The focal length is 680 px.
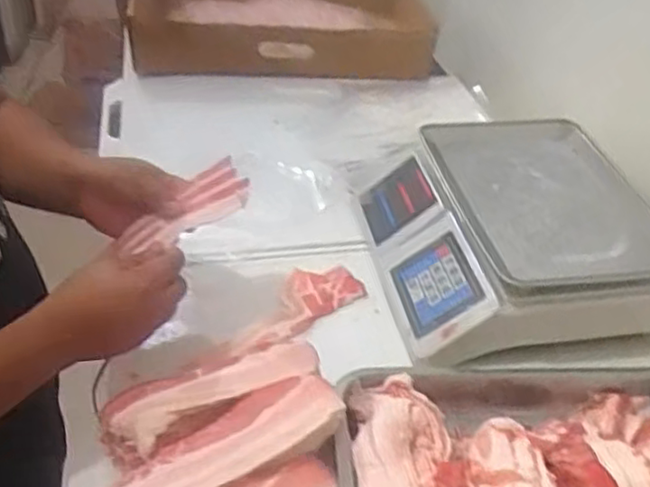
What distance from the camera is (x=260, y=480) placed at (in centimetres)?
56.4

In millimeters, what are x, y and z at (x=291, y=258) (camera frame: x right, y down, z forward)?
(-45, 20, 906)

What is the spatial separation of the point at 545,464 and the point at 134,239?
0.45 meters

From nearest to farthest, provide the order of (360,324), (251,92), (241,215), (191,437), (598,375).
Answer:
1. (191,437)
2. (598,375)
3. (360,324)
4. (241,215)
5. (251,92)

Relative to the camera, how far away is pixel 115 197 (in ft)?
2.43

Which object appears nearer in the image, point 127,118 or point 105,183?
point 105,183

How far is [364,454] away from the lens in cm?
62.1

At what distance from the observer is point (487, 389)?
0.69 metres

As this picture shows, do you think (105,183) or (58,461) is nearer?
(58,461)

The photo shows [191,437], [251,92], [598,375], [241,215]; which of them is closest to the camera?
[191,437]

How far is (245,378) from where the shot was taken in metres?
0.63

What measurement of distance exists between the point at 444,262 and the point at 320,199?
0.24 m

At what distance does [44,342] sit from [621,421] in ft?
1.81

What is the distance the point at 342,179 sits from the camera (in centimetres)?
100.0

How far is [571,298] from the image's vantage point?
747mm

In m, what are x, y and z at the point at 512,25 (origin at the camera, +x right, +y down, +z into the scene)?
(0.417, -0.486, 1.514)

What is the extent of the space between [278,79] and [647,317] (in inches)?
32.92

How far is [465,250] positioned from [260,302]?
0.819 feet

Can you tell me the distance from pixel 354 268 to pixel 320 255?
0.05 metres

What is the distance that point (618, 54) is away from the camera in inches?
52.32

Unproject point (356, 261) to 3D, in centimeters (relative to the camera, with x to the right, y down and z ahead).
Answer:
(4.1, 2.3, 89.8)

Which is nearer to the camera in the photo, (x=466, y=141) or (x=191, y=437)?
(x=191, y=437)

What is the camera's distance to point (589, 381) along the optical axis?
71.4 cm
